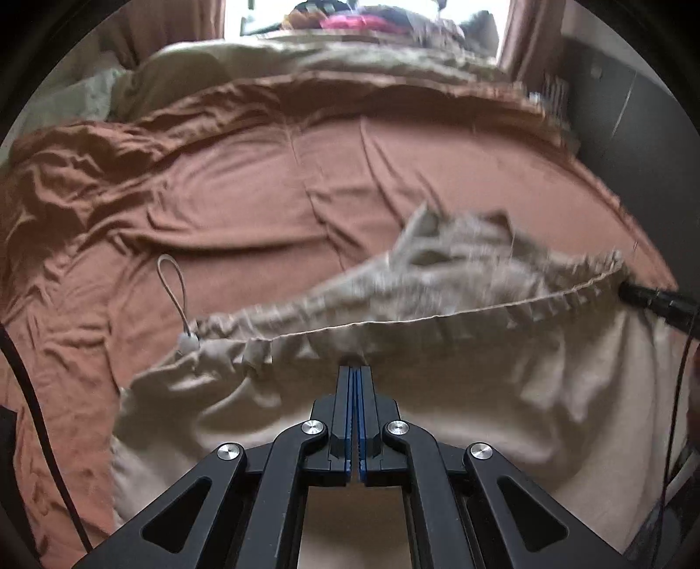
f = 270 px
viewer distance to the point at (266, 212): 0.278 m.
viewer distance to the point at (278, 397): 0.149 m.
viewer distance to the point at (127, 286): 0.215 m.
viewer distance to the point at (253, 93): 0.419 m.
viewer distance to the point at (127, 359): 0.173 m.
